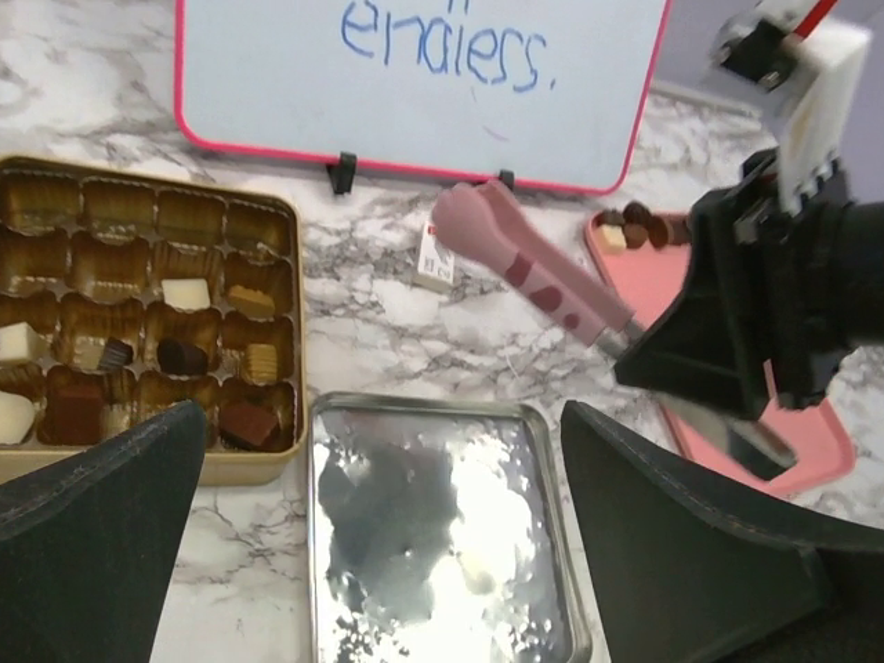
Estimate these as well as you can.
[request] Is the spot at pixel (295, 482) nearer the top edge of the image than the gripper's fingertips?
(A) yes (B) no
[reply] B
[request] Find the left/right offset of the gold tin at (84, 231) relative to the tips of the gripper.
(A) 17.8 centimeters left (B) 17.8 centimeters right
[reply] A
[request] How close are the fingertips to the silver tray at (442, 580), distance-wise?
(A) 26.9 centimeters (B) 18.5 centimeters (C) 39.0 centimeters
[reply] A
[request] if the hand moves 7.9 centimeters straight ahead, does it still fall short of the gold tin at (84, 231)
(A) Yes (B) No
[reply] A
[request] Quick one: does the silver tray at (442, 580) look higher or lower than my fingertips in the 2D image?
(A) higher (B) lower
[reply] B
